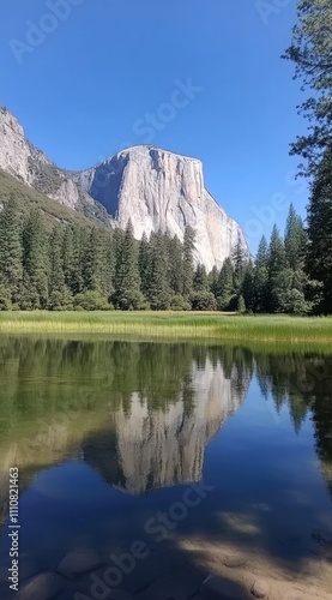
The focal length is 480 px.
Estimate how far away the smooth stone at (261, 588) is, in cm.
423.2
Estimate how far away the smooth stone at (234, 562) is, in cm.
468.8
